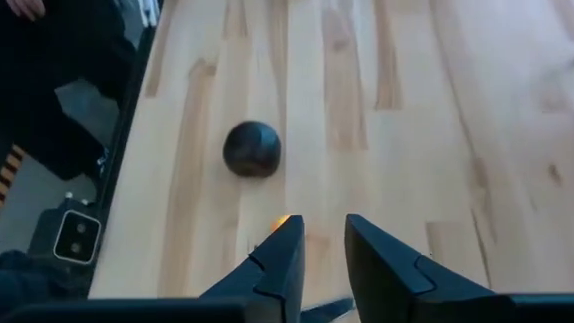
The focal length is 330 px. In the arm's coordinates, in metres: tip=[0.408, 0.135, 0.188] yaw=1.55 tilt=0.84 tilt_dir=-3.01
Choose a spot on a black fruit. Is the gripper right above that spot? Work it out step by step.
Black fruit: pixel (251, 149)
Going straight down, the gripper lands at: (351, 300)
Gap right in the picture ≈ -0.080 m
Gap up in the picture ≈ 0.127 m
Picture right, in the arm's axes = (cos(yaw), sin(yaw)) = (cos(1.55), sin(1.55)) = (0.021, 1.000)
Picture up, in the arm's axes = (-sin(yaw), cos(yaw)) = (-1.000, 0.021)
Move = gap right · picture right + gap up · picture up = -0.080 · (0.021, 1.000) + 0.127 · (-1.000, 0.021) = (-0.129, -0.077) m
Goal = tip + move = (0.408, 0.135) + (-0.129, -0.077) = (0.279, 0.058) m
Distance to move = √((-0.129)² + (-0.077)²) = 0.150 m
Lined up (within 0.02 m)? 0.150 ≥ 0.02, so no
